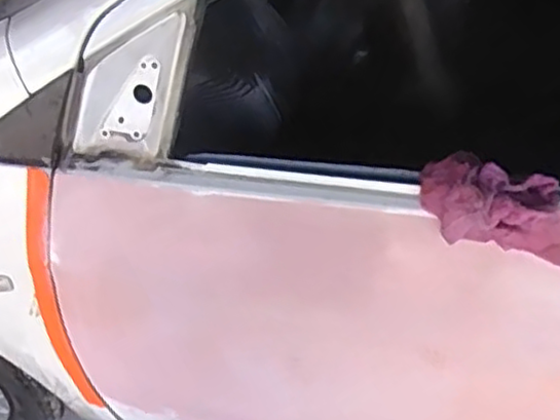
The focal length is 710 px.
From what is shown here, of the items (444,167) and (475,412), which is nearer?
(444,167)

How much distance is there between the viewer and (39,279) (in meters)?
0.98

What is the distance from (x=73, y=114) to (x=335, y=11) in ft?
1.54

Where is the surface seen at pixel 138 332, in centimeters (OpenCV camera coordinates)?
(-21.3, 18.1, 103.3)

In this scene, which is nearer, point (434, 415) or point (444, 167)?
point (444, 167)

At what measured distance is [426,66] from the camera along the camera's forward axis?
3.389 feet

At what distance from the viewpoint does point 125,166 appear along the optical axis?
0.86 m

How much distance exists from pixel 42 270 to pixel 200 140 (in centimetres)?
29.4

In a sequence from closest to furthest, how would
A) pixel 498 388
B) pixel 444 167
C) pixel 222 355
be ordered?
pixel 444 167 → pixel 498 388 → pixel 222 355

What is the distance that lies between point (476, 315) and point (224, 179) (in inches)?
14.29

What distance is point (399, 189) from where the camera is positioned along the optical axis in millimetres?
791

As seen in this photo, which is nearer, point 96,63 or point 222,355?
point 96,63

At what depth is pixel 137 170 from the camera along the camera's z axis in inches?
33.56

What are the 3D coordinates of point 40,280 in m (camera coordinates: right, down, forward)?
(-0.345, 0.102, 0.980)

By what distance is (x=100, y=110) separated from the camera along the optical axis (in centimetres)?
83.5

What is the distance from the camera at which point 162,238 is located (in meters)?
0.90

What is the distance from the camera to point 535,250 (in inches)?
30.01

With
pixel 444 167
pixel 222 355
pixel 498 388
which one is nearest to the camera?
pixel 444 167

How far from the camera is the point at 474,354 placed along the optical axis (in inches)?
35.73

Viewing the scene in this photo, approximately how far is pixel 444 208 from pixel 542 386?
28.3 cm

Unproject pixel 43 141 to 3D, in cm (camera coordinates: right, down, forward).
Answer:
(-29.1, -8.4, 83.7)

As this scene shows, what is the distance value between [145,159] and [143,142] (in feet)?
0.07

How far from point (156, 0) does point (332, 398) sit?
0.59 meters
